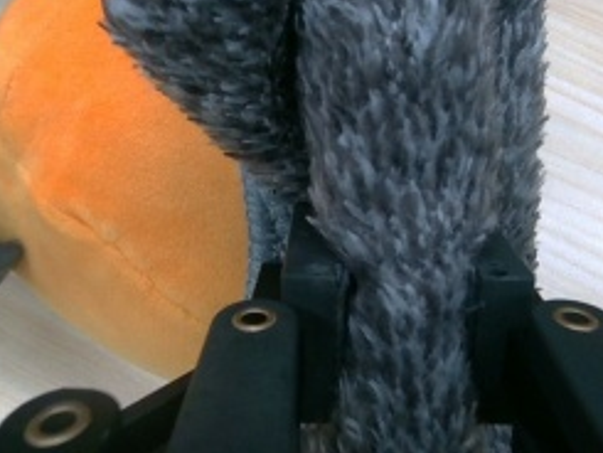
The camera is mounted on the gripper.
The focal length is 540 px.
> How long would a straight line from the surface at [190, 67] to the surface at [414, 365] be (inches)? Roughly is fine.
2
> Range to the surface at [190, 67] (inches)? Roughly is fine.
3
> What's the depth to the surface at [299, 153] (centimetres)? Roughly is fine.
9
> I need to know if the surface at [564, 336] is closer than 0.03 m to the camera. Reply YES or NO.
NO.
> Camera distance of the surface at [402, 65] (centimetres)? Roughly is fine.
7
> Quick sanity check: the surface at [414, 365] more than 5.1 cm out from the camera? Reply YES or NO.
YES.
